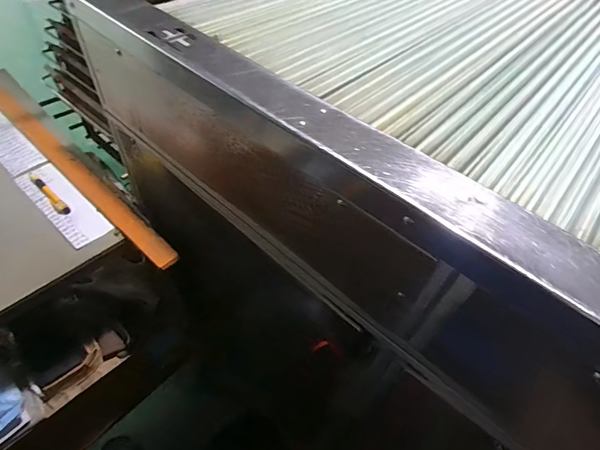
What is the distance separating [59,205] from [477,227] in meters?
0.59

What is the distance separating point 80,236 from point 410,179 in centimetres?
48.6

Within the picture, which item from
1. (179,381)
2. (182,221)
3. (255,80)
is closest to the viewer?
(255,80)

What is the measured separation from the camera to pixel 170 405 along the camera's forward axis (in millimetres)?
1107

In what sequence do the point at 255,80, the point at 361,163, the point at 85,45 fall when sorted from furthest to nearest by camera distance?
the point at 85,45 → the point at 255,80 → the point at 361,163

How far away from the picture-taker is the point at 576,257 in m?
0.25

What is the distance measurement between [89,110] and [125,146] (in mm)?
519

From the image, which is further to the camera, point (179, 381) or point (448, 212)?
point (179, 381)

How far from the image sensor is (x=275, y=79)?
1.209 feet

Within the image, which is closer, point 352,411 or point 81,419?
point 352,411

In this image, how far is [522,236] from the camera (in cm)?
26.0

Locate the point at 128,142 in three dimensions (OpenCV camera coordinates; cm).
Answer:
(-28.8, -13.8, 61.7)

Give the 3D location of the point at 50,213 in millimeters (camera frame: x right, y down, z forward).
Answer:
(-384, -17, 568)

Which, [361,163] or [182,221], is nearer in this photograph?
[361,163]

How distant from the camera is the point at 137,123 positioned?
0.55 meters

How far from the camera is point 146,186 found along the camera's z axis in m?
0.72

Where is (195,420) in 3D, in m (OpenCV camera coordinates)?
(-0.319, 0.595, 1.119)

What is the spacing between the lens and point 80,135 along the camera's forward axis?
3.548ft

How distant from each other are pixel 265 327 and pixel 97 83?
0.88 m

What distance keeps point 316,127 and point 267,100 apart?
0.06m

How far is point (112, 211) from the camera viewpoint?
576mm

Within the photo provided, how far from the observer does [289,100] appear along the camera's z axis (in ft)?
1.15
